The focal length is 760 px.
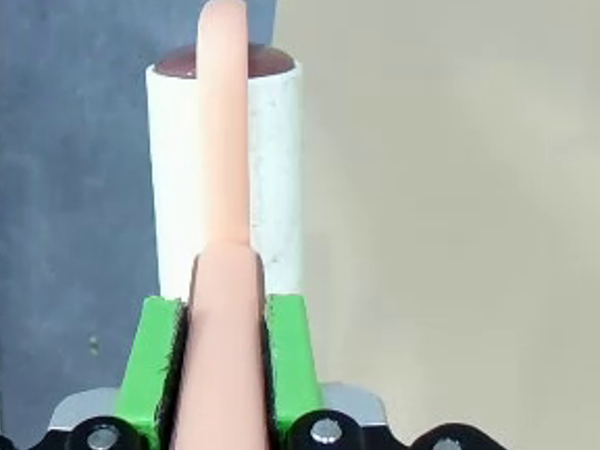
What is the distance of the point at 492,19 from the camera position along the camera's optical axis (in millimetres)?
339

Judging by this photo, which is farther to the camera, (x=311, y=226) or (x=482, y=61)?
(x=311, y=226)

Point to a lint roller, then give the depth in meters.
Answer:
(219, 153), 0.166 meters

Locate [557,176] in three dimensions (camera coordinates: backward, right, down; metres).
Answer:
(-0.351, 0.124, -0.021)

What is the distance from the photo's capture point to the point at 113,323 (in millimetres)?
1497

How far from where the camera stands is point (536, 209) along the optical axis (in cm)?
35.8

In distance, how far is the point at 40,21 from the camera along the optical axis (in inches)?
53.59

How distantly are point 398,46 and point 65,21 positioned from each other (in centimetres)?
114.7

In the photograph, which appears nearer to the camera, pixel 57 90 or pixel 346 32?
pixel 346 32

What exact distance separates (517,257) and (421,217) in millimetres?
52

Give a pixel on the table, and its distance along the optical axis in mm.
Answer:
[590,46], 330 mm

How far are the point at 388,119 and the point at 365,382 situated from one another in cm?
14.2

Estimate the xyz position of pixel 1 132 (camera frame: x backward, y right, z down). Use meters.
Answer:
(-1.451, -0.608, -0.182)

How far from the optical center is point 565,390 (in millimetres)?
378

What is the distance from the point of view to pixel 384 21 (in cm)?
35.2

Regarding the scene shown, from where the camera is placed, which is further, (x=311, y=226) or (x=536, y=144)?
(x=311, y=226)

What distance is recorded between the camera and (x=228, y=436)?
11.8cm

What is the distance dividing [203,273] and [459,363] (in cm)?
26.3

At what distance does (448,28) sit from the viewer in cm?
34.5
